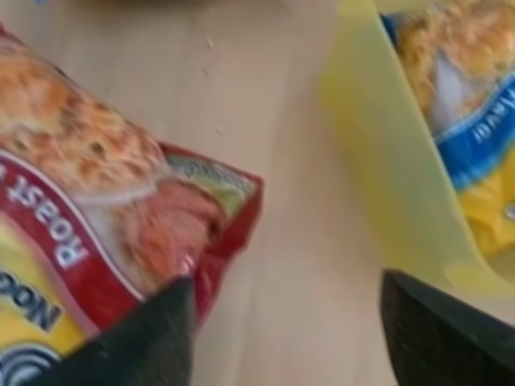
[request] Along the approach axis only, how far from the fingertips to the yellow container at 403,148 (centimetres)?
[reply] 6.4
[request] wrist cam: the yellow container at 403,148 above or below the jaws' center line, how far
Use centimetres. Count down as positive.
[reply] -2.2
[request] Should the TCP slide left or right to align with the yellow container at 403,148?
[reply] right
